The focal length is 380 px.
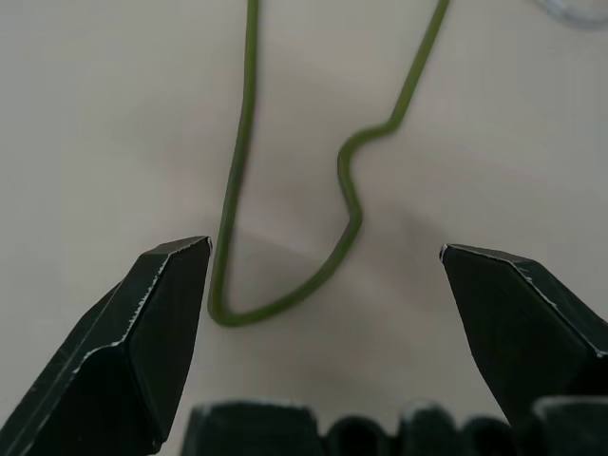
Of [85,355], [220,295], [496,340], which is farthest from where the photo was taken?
[220,295]

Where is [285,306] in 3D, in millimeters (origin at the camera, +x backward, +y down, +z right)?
(-135, 28, -5)

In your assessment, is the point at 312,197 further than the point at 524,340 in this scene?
Yes

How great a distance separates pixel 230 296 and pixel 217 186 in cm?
4.2

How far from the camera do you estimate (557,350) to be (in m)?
0.061

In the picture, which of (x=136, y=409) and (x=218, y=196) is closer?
(x=136, y=409)

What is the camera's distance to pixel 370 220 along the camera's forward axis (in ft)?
0.489

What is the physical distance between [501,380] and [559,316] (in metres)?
0.021

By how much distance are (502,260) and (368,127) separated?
0.099 meters

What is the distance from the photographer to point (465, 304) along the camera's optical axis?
0.090m

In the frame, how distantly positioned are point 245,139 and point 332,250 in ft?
0.184

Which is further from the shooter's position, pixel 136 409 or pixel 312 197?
pixel 312 197

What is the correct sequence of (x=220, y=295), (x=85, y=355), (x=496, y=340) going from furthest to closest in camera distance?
(x=220, y=295)
(x=496, y=340)
(x=85, y=355)

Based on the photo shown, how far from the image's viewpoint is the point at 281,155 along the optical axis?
0.151 metres

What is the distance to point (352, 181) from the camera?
15.3 cm

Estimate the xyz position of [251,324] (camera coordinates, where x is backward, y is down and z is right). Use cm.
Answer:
(-13.1, 3.4, -1.7)

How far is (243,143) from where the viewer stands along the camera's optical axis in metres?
0.150

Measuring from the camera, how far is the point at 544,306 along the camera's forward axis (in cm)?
6.3

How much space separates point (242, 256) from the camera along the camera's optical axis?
0.139 m

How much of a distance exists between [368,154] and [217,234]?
70 millimetres

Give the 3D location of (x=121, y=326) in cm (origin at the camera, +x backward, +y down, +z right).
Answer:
(-5.8, 1.5, -2.8)

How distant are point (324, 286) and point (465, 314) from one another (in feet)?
0.190

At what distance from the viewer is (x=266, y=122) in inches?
6.05
